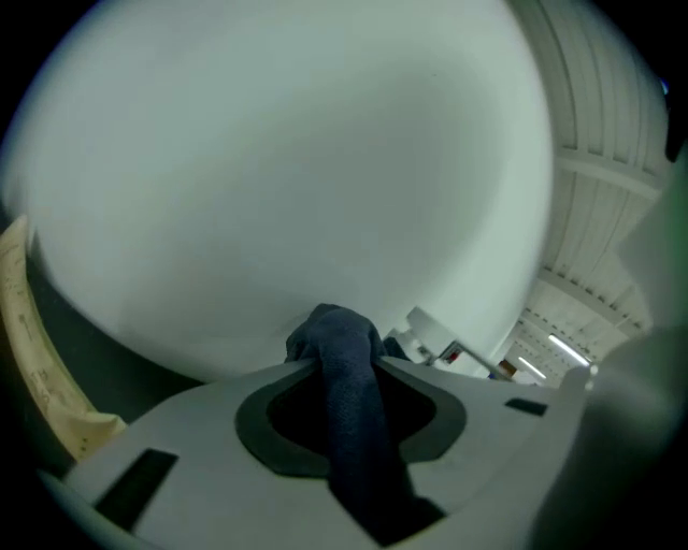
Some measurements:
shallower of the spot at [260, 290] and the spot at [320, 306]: The spot at [260, 290].
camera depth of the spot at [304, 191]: 3.8 in.
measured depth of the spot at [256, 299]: 4.5 in.
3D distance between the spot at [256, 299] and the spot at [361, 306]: 3.9 in.
